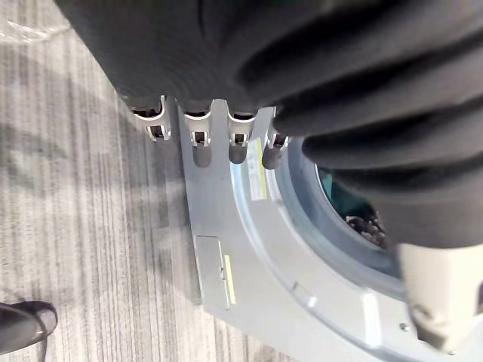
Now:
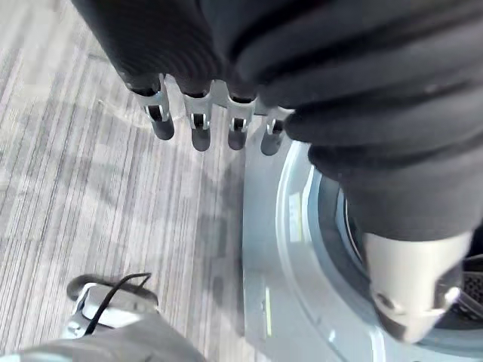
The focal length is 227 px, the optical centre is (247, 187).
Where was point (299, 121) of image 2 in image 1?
on the gripper
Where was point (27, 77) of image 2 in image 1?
out of view
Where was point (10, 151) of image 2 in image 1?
out of view
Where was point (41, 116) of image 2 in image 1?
out of view
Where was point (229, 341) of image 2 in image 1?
[185, 313]
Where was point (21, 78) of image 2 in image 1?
out of view
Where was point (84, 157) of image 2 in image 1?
out of view
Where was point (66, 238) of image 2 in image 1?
out of view
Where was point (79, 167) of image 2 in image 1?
out of view
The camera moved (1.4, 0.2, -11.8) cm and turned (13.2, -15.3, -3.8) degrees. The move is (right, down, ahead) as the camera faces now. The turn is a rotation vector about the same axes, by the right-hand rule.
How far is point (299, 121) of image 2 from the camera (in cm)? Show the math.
Match in image 1: it moves with the camera, so can't triangulate
Depth ≈ 6.3 cm
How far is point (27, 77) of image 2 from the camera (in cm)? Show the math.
Match in image 1: out of view, so can't triangulate
Depth ≈ 54.7 cm
